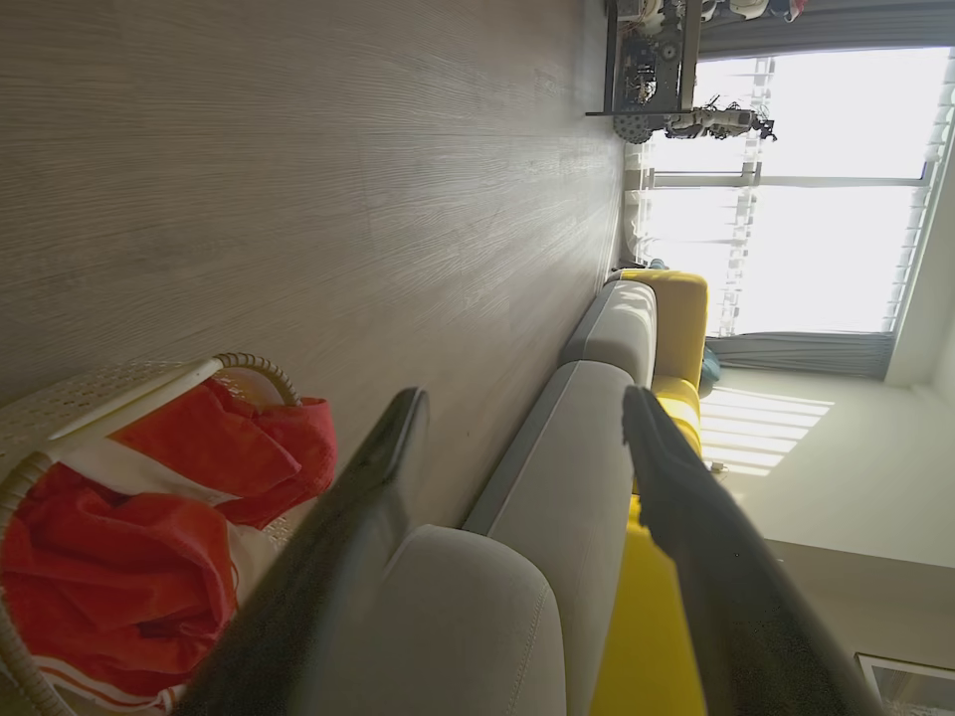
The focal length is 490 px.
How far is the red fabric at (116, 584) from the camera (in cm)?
32.9
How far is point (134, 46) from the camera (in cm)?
39.9
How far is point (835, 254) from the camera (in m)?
3.749
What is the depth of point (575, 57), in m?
1.948
